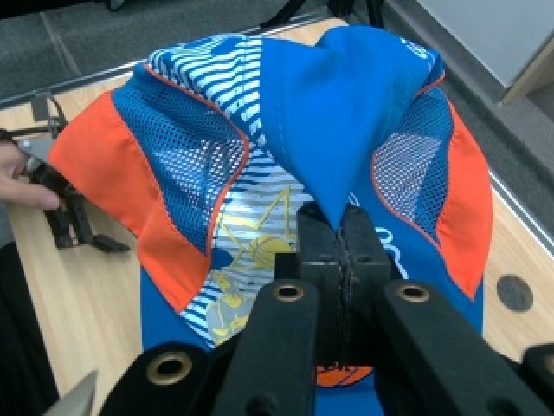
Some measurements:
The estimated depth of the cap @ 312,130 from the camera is 106mm.
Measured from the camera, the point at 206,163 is 130mm away.
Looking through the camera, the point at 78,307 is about 423mm away.
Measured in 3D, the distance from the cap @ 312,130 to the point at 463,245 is 75mm.
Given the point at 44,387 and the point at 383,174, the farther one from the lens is the point at 44,387.
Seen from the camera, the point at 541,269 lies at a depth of 486mm.
